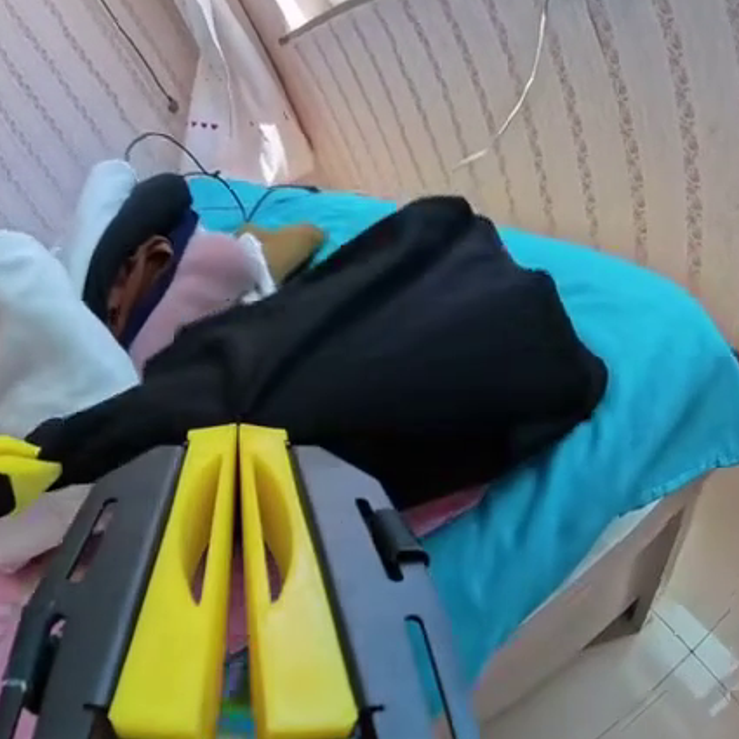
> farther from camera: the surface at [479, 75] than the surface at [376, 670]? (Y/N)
Y
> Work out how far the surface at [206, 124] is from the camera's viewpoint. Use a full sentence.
In this image, the depth of the surface at [206, 124] is roughly 191.2 centimetres.
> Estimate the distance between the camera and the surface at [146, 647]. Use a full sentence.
From the viewpoint of this photo, the surface at [146, 647] is 5.8 centimetres away.
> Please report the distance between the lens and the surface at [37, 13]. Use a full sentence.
The distance from the camera to the surface at [37, 13] is 154.4 centimetres.
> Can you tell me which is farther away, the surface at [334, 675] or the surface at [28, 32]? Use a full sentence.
Looking at the surface at [334, 675] and the surface at [28, 32], the one further back is the surface at [28, 32].
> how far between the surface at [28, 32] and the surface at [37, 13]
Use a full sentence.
The distance from the surface at [28, 32] to the surface at [37, 13] is 10.3 centimetres.
